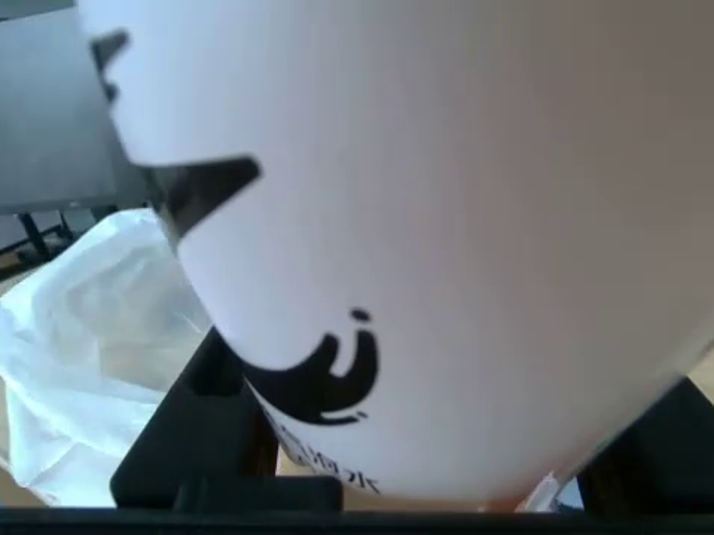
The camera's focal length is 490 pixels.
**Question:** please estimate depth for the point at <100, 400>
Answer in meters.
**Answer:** About 0.397 m.

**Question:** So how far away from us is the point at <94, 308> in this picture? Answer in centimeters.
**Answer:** About 46.2 cm.

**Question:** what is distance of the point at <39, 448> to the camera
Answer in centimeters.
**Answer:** About 37.3 cm.

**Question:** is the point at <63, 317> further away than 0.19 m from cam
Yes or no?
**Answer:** Yes.

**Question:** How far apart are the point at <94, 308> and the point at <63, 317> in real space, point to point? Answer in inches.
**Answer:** About 1.3 in.

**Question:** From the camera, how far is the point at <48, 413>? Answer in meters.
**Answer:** About 0.385 m.

